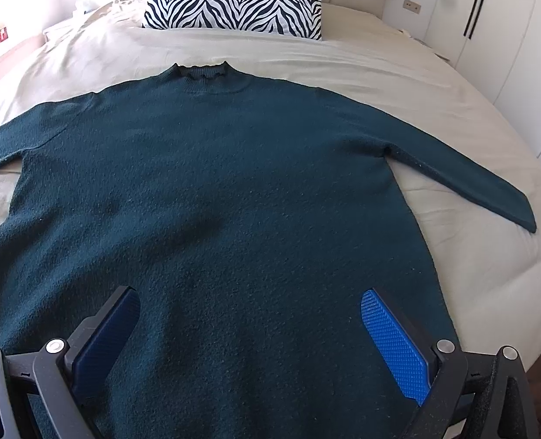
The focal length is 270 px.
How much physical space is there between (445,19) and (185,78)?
2.15 metres

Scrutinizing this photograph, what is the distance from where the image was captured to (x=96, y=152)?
0.856 ft

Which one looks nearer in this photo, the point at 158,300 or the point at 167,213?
the point at 158,300

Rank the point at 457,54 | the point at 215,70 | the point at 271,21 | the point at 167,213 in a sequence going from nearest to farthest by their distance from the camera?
the point at 167,213 < the point at 215,70 < the point at 271,21 < the point at 457,54

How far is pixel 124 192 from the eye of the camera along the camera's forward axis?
235 millimetres

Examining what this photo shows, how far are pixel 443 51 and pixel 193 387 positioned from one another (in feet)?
7.64

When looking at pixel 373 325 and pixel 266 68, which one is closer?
pixel 373 325

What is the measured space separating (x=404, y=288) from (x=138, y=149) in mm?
312

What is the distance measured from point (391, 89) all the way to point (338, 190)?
39.1cm

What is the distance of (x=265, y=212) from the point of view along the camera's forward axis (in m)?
0.25

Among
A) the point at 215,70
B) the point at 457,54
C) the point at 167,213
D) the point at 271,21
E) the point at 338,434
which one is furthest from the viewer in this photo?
the point at 457,54

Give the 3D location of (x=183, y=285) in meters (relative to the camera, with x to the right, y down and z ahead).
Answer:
(-0.065, 0.050, 0.194)

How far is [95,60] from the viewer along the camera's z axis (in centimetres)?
44.2

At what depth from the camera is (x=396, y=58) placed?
0.69 m

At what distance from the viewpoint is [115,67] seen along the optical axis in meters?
0.41

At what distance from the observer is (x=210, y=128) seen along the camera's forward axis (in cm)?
31.1

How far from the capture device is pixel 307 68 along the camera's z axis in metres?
0.50

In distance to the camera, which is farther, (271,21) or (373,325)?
(271,21)

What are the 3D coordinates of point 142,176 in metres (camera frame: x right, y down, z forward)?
(-0.129, -0.044, 0.250)

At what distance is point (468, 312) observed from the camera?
217 millimetres

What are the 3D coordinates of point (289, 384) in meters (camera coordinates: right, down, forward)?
(0.015, 0.114, 0.163)

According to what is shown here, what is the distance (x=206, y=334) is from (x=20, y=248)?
0.20m

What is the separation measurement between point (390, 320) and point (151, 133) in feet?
1.02
